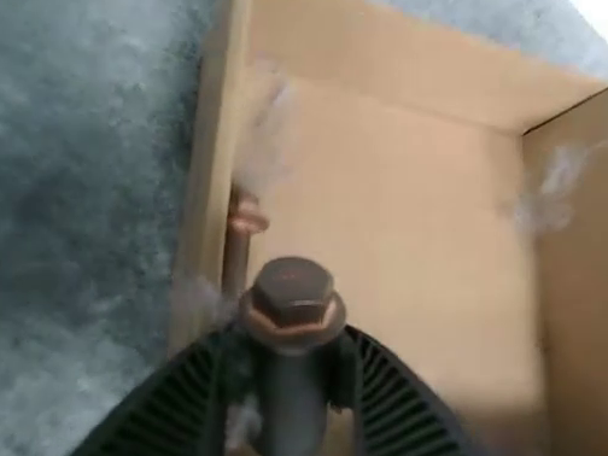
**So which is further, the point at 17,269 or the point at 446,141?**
The point at 446,141.

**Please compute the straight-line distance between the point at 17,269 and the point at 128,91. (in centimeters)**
7 centimetres.

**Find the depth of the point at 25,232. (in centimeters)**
16 centimetres.

